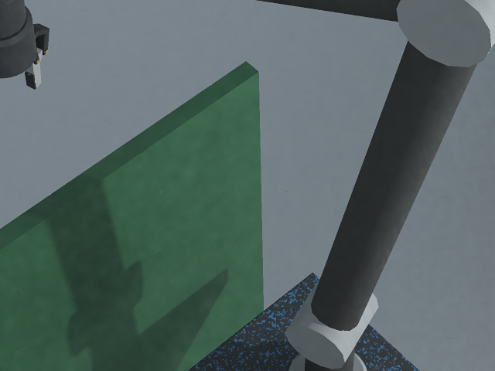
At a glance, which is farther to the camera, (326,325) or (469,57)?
(326,325)

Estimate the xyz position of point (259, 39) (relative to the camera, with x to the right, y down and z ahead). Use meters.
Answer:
(0.025, -0.302, 2.607)

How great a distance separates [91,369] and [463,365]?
2.921ft

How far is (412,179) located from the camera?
975mm

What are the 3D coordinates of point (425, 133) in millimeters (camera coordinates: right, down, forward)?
(130, -38, 915)

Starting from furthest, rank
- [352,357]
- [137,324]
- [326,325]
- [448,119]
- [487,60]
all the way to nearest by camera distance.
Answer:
[487,60] → [137,324] → [352,357] → [326,325] → [448,119]

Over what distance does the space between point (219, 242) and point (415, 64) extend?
0.663 m

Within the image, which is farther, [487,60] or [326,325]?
[487,60]

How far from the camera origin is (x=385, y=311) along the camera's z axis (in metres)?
2.226

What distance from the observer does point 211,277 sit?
5.039 ft

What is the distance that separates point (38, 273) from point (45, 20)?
1476 mm

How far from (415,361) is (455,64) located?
4.622 ft

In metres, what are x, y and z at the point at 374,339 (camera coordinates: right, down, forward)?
(0.144, 0.174, 1.418)

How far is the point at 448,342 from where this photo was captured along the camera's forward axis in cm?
218.8

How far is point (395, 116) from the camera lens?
91.6cm

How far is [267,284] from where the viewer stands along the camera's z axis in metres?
2.263

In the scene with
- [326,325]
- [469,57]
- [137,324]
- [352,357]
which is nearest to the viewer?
[469,57]

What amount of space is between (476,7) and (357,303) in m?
0.450

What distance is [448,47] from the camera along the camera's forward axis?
2.664 ft

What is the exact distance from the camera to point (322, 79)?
99.99 inches

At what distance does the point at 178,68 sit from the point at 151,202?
1270 mm

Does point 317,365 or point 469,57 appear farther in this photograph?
point 317,365

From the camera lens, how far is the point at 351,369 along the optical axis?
4.306 ft
